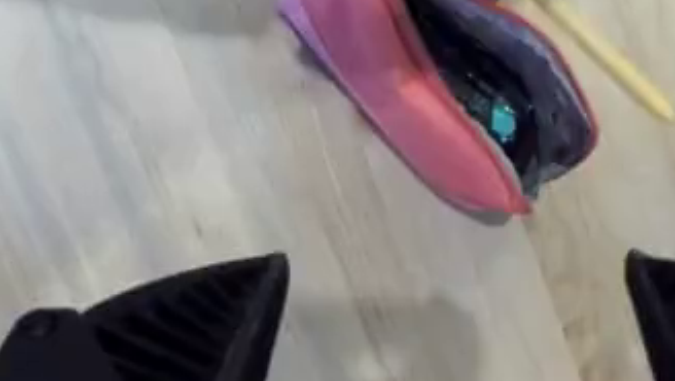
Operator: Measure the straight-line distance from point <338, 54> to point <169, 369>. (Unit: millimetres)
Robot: Roughly 360 mm.
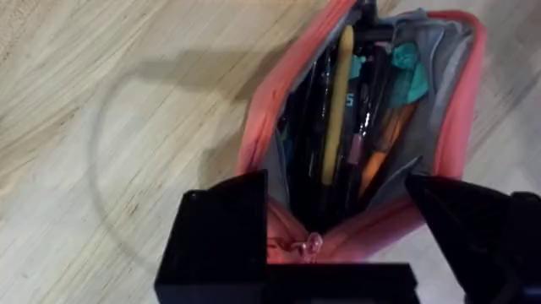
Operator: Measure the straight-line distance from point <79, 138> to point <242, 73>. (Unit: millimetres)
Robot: Roughly 137 mm.
